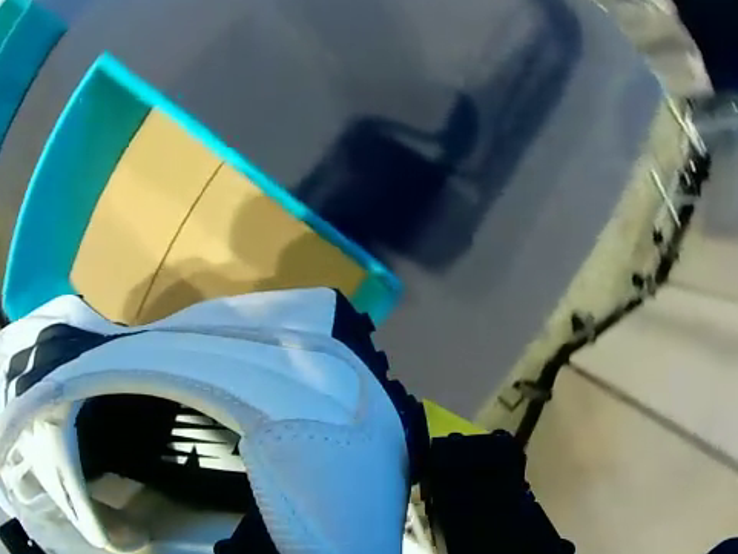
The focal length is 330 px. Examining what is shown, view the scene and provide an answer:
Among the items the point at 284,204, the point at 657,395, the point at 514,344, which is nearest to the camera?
the point at 284,204

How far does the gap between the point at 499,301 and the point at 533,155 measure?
0.650ft

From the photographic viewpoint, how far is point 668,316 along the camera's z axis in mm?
972

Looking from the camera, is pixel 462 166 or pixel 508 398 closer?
pixel 462 166

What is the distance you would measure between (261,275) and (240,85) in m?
0.234

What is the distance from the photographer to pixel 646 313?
1.096m

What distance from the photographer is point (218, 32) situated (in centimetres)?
30.5

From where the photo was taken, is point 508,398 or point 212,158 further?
point 508,398

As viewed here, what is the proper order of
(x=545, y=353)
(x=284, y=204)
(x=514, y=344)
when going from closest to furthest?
(x=284, y=204)
(x=514, y=344)
(x=545, y=353)

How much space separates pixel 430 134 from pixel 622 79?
408 mm

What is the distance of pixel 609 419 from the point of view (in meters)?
0.807

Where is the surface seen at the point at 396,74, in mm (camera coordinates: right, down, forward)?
(29, -244, 336)

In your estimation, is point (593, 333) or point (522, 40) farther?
point (593, 333)

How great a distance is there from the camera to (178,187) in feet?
1.072

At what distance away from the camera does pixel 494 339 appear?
39.3cm

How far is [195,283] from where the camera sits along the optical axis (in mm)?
344

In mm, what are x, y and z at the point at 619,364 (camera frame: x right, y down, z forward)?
(951, 341, 941)

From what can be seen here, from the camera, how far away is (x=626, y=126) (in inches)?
14.52

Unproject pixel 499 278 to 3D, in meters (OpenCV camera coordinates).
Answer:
(0.162, 0.002, 0.382)

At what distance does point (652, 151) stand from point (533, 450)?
5.552 ft

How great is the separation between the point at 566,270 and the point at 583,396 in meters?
0.918

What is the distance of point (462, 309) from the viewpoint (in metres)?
0.382

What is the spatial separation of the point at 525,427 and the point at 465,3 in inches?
63.30
